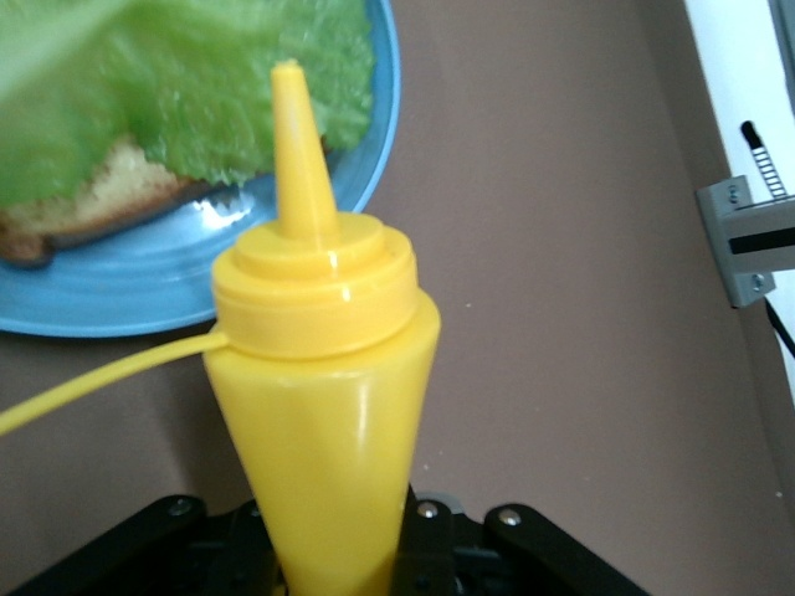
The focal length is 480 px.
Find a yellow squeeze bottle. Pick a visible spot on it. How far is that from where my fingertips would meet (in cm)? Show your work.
Where the fingertips would meet: pixel (369, 474), depth: about 16.4 cm
Yellow squeeze bottle: pixel (329, 323), depth: about 7.7 cm
Forward = object depth - fingertip depth = 7.7 - 16.4 = -8.7 cm
Right of the fingertips: about -0.1 cm
Down from the fingertips: about -5.6 cm
Distance = sqrt(forward^2 + right^2 + down^2) = sqrt((-8.7)^2 + (-0.1)^2 + (-5.6)^2) = 10.3 cm
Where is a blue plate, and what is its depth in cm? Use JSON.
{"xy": [137, 282], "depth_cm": 15.8}
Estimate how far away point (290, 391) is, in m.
0.077
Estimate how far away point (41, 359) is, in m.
0.153
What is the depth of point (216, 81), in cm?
14.6
